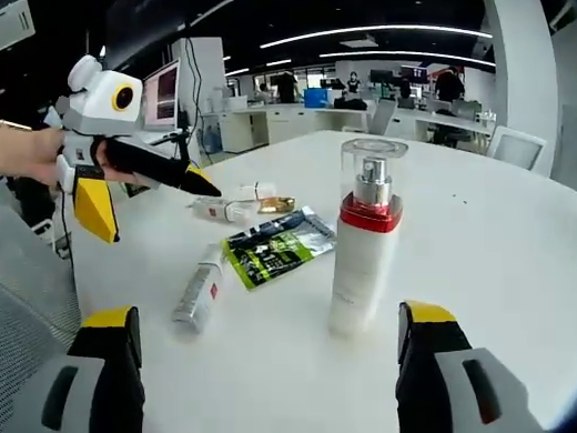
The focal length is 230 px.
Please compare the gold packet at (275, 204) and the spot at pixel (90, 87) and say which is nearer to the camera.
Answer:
the spot at pixel (90, 87)
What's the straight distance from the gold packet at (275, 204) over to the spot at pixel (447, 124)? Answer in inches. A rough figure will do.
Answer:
90 in
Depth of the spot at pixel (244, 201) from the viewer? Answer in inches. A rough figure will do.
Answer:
18 in
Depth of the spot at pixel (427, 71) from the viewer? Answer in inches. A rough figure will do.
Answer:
141 in
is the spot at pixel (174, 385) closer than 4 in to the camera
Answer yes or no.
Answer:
no
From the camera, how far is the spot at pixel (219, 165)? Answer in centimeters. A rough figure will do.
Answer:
72 cm
